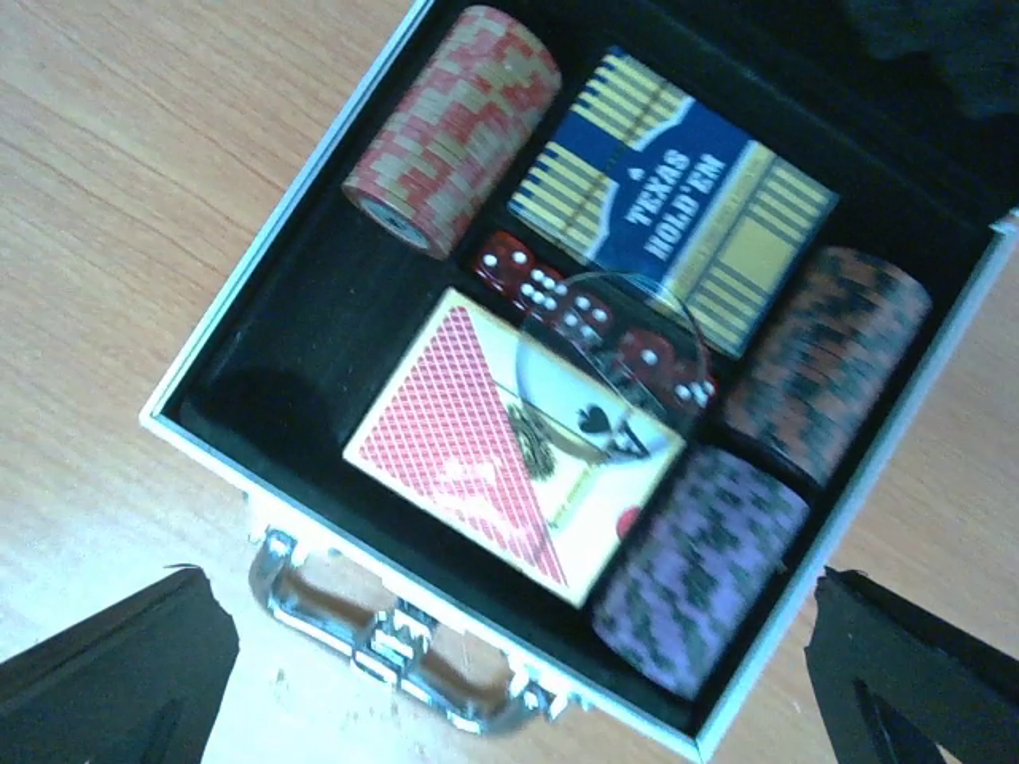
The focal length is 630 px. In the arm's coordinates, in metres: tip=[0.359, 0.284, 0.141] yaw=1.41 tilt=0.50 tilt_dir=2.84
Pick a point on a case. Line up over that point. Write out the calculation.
Case: pixel (309, 327)
Going straight down, the gripper lands at: (493, 503)
Offset right in the image ≈ -0.061 m
Offset up in the image ≈ 0.056 m
Image right, in the arm's axes = (cos(yaw), sin(yaw)) = (cos(1.41), sin(1.41)) = (0.160, 0.987)
Image up, in the arm's axes = (-sin(yaw), cos(yaw)) = (-0.987, 0.160)
Move = offset right × image right + offset up × image up = -0.061 × (0.160, 0.987) + 0.056 × (-0.987, 0.160) = (-0.065, -0.051) m
Target = tip + move = (0.359, 0.284) + (-0.065, -0.051) = (0.294, 0.233) m
Length of the move = √((-0.065)² + (-0.051)²) = 0.083 m
Lined up to begin with (within 0.02 m)? 0.083 ≥ 0.02, so no
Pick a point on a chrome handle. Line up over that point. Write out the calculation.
Chrome handle: pixel (387, 648)
Going straight down, the gripper lands at: (493, 503)
Offset right in the image ≈ -0.034 m
Offset up in the image ≈ -0.049 m
Image right, in the arm's axes = (cos(yaw), sin(yaw)) = (cos(1.41), sin(1.41)) = (0.160, 0.987)
Image up, in the arm's axes = (-sin(yaw), cos(yaw)) = (-0.987, 0.160)
Move = offset right × image right + offset up × image up = -0.034 × (0.160, 0.987) + (-0.049) × (-0.987, 0.160) = (0.043, -0.041) m
Target = tip + move = (0.359, 0.284) + (0.043, -0.041) = (0.402, 0.243) m
Length of the move = √(0.043² + (-0.041)²) = 0.059 m
Lined up to begin with (within 0.02 m)? 0.059 ≥ 0.02, so no
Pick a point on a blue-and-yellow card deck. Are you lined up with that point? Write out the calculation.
Blue-and-yellow card deck: pixel (645, 183)
Going straight down, the gripper lands at: (493, 503)
Offset right in the image ≈ 0.049 m
Offset up in the image ≈ 0.104 m
Image right, in the arm's axes = (cos(yaw), sin(yaw)) = (cos(1.41), sin(1.41)) = (0.160, 0.987)
Image up, in the arm's axes = (-sin(yaw), cos(yaw)) = (-0.987, 0.160)
Move = offset right × image right + offset up × image up = 0.049 × (0.160, 0.987) + 0.104 × (-0.987, 0.160) = (-0.095, 0.065) m
Target = tip + move = (0.359, 0.284) + (-0.095, 0.065) = (0.264, 0.349) m
Length of the move = √((-0.095)² + 0.065²) = 0.115 m
Lined up (within 0.02 m)? 0.115 ≥ 0.02, so no
